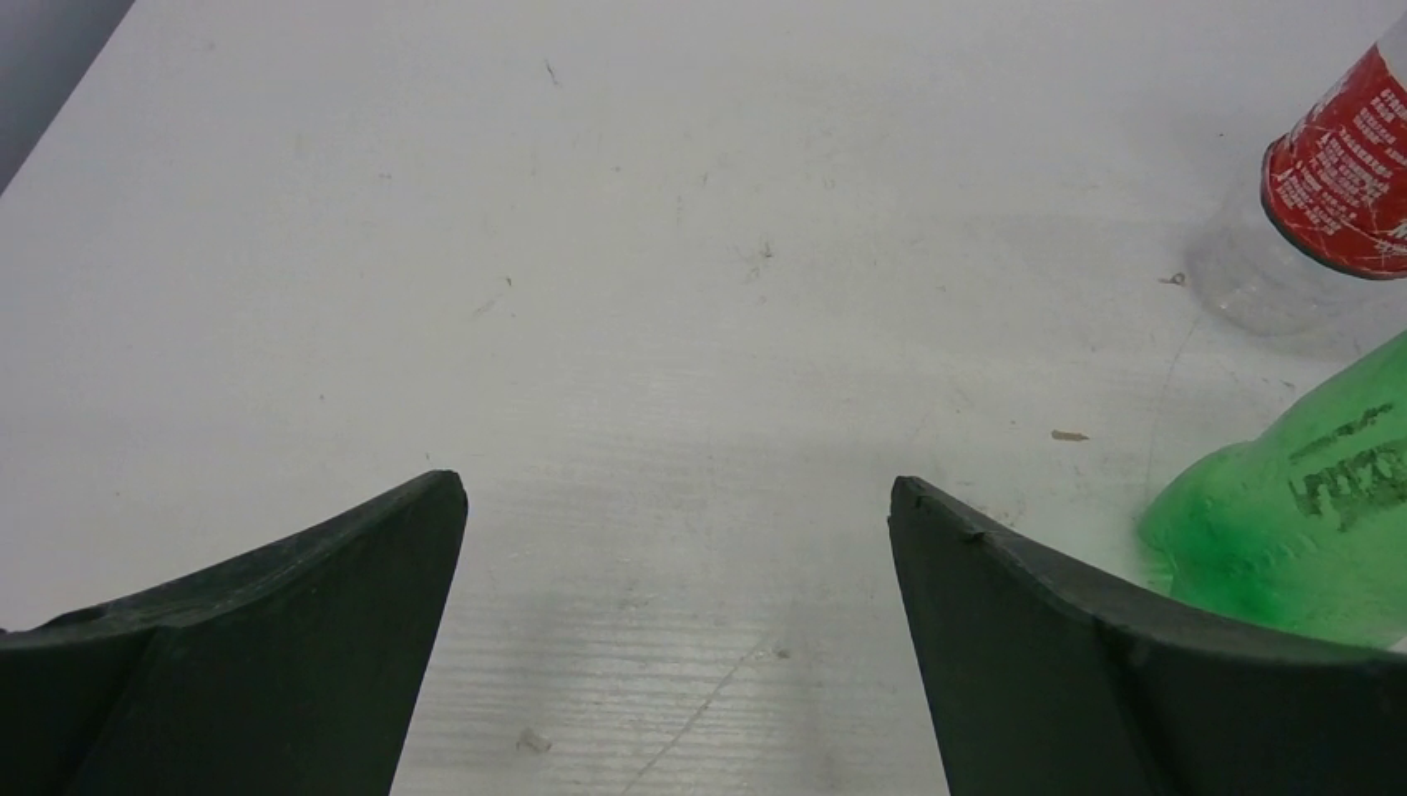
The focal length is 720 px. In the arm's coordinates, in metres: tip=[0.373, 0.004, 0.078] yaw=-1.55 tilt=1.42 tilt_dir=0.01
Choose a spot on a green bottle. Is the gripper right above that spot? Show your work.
Green bottle: pixel (1273, 531)
Going straight down, the gripper lands at: (667, 586)
Offset right in the image: about 0.144 m
Offset up in the image: about 0.000 m
Image right, in the arm's axes = (cos(yaw), sin(yaw)) = (cos(-1.55), sin(-1.55)) = (0.021, -1.000)
Image up, in the arm's axes = (-sin(yaw), cos(yaw)) = (1.000, 0.021)
Move = offset right * image right + offset up * image up = 0.144 * (0.021, -1.000) + 0.000 * (1.000, 0.021) = (0.003, -0.144) m
New position = tip + move = (0.373, 0.004) + (0.003, -0.144) = (0.376, -0.140) m
Length of the move = sqrt(0.003^2 + (-0.144)^2) = 0.144 m
Lined up (within 0.02 m)? 0.144 >= 0.02, so no
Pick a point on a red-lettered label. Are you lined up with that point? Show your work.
Red-lettered label: pixel (1336, 165)
Going straight down, the gripper lands at: (667, 586)
Offset right in the image: about 0.196 m
Offset up in the image: about 0.112 m
Image right, in the arm's axes = (cos(yaw), sin(yaw)) = (cos(-1.55), sin(-1.55)) = (0.021, -1.000)
Image up, in the arm's axes = (-sin(yaw), cos(yaw)) = (1.000, 0.021)
Move = offset right * image right + offset up * image up = 0.196 * (0.021, -1.000) + 0.112 * (1.000, 0.021) = (0.116, -0.194) m
New position = tip + move = (0.373, 0.004) + (0.116, -0.194) = (0.489, -0.190) m
Length of the move = sqrt(0.116^2 + (-0.194)^2) = 0.226 m
Lined up (within 0.02 m)? 0.226 >= 0.02, so no
